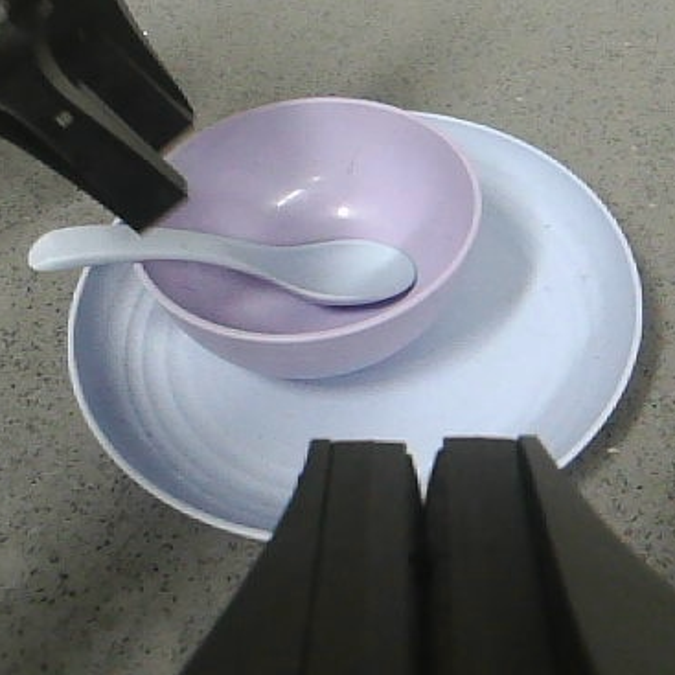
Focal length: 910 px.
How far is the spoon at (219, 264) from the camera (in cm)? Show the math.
Actual size ~ 14.9 cm
Edge pixels: (30, 253), (414, 276)
Size in pixels = sqrt((414 - 30)**2 + (276 - 253)**2) = 385 px
Distance from the camera = focal length * actual size / size in pixels = 910 * 14.9 / 385 = 35.2 cm
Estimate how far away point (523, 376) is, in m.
0.36
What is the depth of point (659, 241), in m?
0.41
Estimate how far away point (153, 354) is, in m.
0.36
